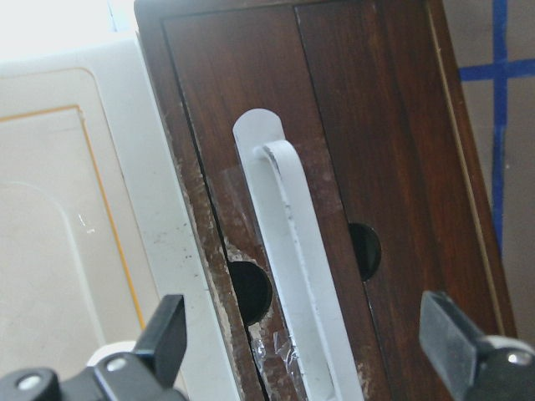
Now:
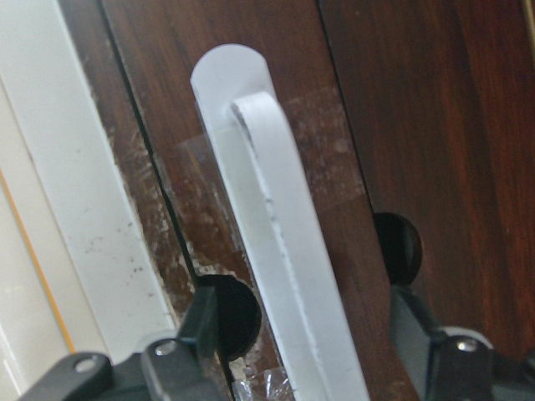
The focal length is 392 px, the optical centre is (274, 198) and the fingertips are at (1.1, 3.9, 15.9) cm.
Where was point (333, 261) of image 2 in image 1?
[326, 251]
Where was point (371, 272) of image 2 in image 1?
[347, 265]
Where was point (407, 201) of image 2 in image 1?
[371, 216]
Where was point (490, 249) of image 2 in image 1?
[427, 252]
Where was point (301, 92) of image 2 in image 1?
[301, 140]
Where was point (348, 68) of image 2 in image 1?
[331, 126]
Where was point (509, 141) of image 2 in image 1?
[438, 179]
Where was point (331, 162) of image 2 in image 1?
[320, 187]
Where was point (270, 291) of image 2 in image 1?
[280, 273]
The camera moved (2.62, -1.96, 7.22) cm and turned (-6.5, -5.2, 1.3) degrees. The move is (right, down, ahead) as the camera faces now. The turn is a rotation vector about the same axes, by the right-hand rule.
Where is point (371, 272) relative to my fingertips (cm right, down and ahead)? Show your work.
In image 1: (347, 265)
Lens distortion: small
Without the rotation = (347, 265) rotated by (6.5, 5.2, -1.3) degrees = (384, 219)
Parallax in y = 219 − 272 = -53 px
Pixels from centre = 219 − 198 = 21 px
Depth = (focal length × move down − pixels from centre × move ahead) / parallax = (392 × (-1.96) − 21 × 7.22) / (-53) = (-768.32 − 151.62) / (-53) = -919.94 / (-53) = 17.4 cm
Right of the camera = (x − centre x) × depth / focal length = (371 − 274) × 17.4 / 392 = 4.3 cm
Down from the camera = (y − centre y) × depth / focal length = (272 − 198) × 17.4 / 392 = 3.3 cm
Offset = (right, down, depth) − fingertips = (4.3, 3.3, 17.4) − (1.1, 3.9, 15.9) = (3.2, -0.6, 1.5) cm
Between the fingers? no
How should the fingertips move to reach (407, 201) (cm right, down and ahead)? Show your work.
In image 1: (371, 216)
Lens distortion: small
Without the rotation = (371, 216) rotated by (6.5, 5.2, -1.3) degrees = (410, 169)
Parallax in y = 169 − 201 = -32 px
Pixels from centre = 169 − 198 = -29 px
Depth = (focal length × move down − pixels from centre × move ahead) / parallax = (392 × (-1.96) − (-29) × 7.22) / (-32) = (-768.32 − (-209.38)) / (-32) = -558.94 / (-32) = 17.5 cm
Right of the camera = (x − centre x) × depth / focal length = (407 − 274) × 17.5 / 392 = 5.9 cm
Down from the camera = (y − centre y) × depth / focal length = (201 − 198) × 17.5 / 392 = 0.1 cm
Offset = (right, down, depth) − fingertips = (5.9, 0.1, 17.5) − (1.1, 3.9, 15.9) = (4.8, -3.8, 1.6) cm
Between the fingers? no
